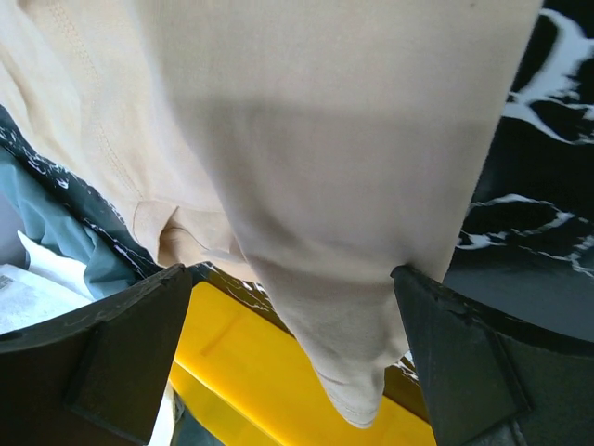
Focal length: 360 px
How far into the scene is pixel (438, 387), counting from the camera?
It's 10.7 cm away.

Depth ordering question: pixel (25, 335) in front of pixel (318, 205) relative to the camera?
Yes.

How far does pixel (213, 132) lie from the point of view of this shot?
Pixel (213, 132) sits about 13.3 cm away.

